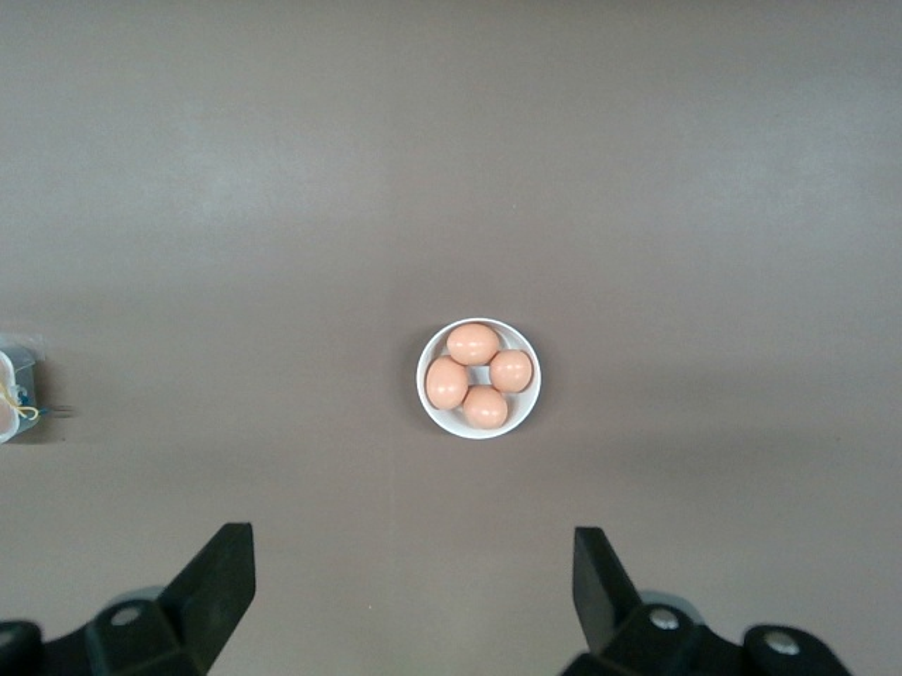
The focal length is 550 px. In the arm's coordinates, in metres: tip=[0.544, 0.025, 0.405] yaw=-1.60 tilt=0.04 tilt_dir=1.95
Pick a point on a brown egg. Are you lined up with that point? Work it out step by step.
Brown egg: pixel (471, 341)
Going straight down, the gripper lands at: (454, 352)
Error right in the picture ~ 0.017 m
Error up in the picture ~ 0.010 m
Picture right, in the arm's axes = (cos(yaw), sin(yaw)) = (cos(-1.60), sin(-1.60)) = (-0.029, -1.000)
Picture up, in the arm's axes = (-sin(yaw), cos(yaw)) = (1.000, -0.029)
Move = error right * picture right + error up * picture up = 0.017 * (-0.029, -1.000) + 0.010 * (1.000, -0.029) = (0.010, -0.017) m
Goal = tip + move = (0.544, 0.025) + (0.010, -0.017) = (0.554, 0.008) m
Length of the move = sqrt(0.010**2 + (-0.017)**2) = 0.01972 m
Lined up (within 0.02 m)? 0.01972 < 0.02, so yes
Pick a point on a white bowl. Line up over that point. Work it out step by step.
White bowl: pixel (522, 402)
Going straight down, the gripper lands at: (454, 352)
Error right in the picture ~ 0.067 m
Error up in the picture ~ -0.052 m
Picture right, in the arm's axes = (cos(yaw), sin(yaw)) = (cos(-1.60), sin(-1.60)) = (-0.029, -1.000)
Picture up, in the arm's axes = (-sin(yaw), cos(yaw)) = (1.000, -0.029)
Move = error right * picture right + error up * picture up = 0.067 * (-0.029, -1.000) + (-0.052) * (1.000, -0.029) = (-0.054, -0.065) m
Goal = tip + move = (0.544, 0.025) + (-0.054, -0.065) = (0.490, -0.040) m
Length of the move = sqrt((-0.054)**2 + (-0.065)**2) = 0.085 m
Lined up before moving (within 0.02 m)? 0.085 >= 0.02, so no
